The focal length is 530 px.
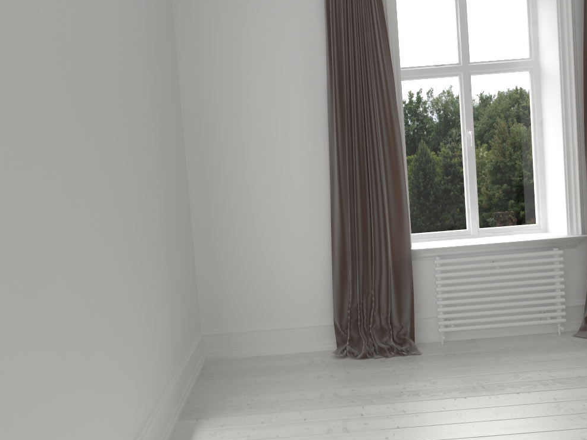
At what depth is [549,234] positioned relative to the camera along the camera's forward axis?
3869 millimetres

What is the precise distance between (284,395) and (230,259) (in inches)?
43.3

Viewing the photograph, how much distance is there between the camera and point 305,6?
3.62 metres

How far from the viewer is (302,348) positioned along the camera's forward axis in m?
3.73

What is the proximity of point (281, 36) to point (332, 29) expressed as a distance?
14.2 inches

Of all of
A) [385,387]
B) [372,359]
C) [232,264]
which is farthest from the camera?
[232,264]

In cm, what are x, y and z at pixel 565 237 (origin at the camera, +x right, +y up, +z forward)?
(187, -12, 365)

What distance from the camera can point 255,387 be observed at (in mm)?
3111

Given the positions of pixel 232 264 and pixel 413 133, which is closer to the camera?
pixel 232 264

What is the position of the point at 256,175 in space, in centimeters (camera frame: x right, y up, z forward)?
(-26, 31, 368)

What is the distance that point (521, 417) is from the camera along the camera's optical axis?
248 cm

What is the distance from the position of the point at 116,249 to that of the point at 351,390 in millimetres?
1609

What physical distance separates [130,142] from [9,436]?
143 centimetres

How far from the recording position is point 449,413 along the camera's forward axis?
8.46ft

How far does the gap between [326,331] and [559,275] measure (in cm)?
166

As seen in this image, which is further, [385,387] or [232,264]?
[232,264]

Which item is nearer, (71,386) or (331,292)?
(71,386)

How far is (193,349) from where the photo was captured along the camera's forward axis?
11.0 ft

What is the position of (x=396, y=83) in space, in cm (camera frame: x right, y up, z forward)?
(71, 95, 369)

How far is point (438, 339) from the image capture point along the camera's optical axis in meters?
3.74

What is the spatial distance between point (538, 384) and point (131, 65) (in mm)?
2653

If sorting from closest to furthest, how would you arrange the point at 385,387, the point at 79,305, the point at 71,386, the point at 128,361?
the point at 71,386
the point at 79,305
the point at 128,361
the point at 385,387

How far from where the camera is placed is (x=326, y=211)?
12.1ft
